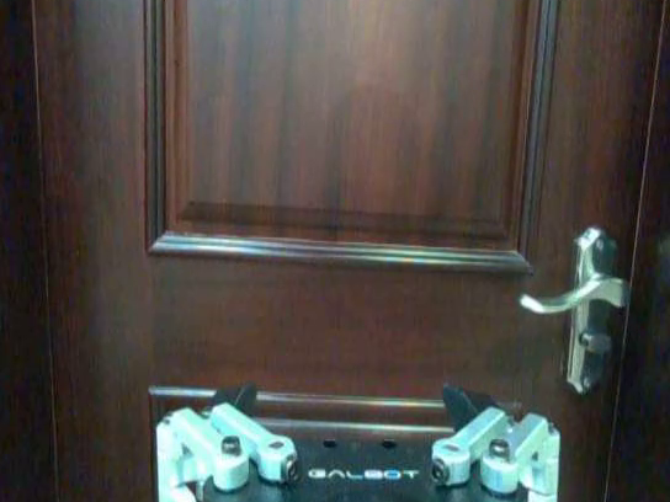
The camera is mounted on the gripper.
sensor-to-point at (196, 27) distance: 42.7 cm.
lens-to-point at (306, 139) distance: 44.3 cm.
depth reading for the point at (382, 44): 43.5 cm.
